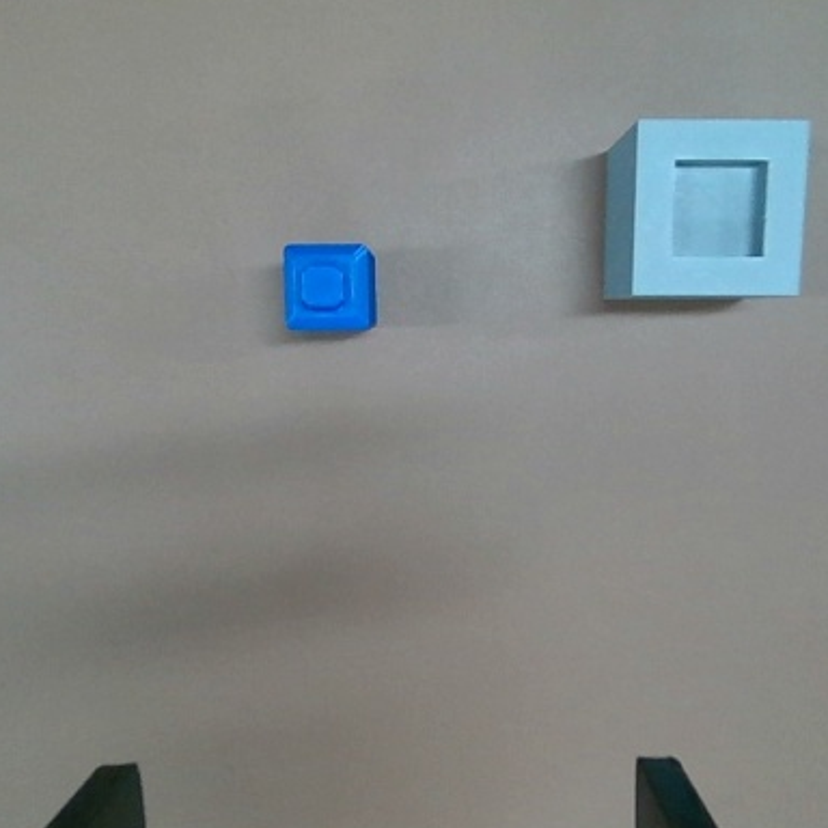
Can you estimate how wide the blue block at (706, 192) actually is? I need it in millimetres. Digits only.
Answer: 105
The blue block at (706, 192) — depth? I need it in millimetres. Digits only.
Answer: 440
